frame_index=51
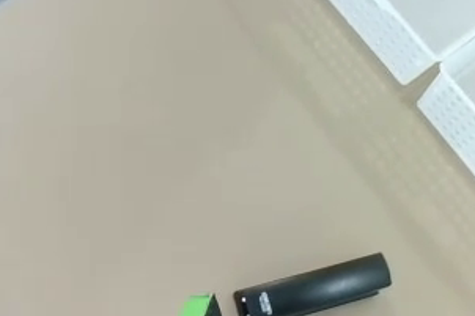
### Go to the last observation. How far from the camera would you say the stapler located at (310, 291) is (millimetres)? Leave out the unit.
415

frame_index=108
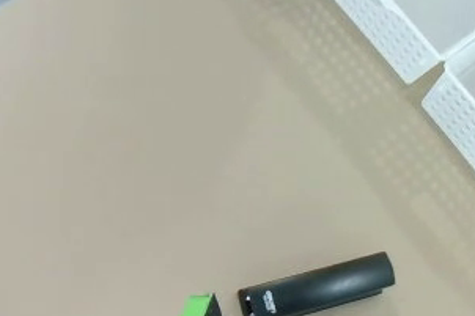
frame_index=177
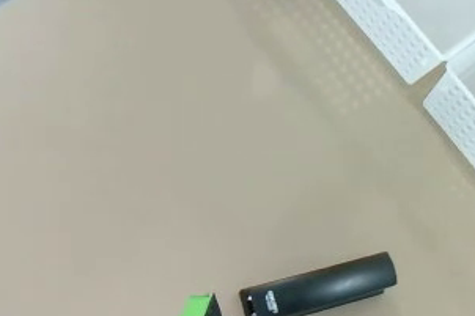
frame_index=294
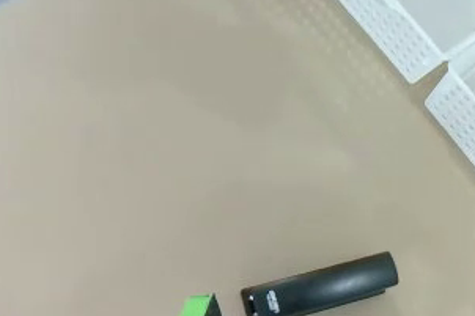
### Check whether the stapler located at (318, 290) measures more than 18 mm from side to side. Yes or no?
yes

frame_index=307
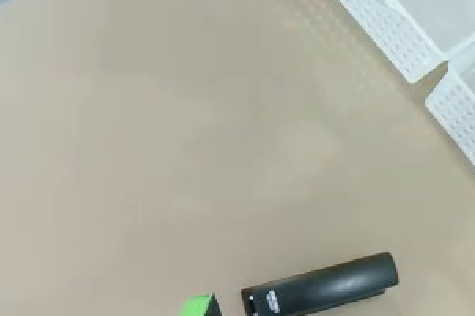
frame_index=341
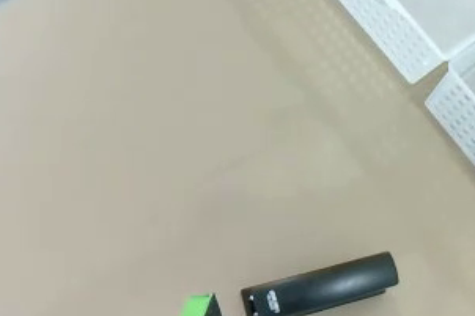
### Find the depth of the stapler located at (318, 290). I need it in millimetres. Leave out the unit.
416

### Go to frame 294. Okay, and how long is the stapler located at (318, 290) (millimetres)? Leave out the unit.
119

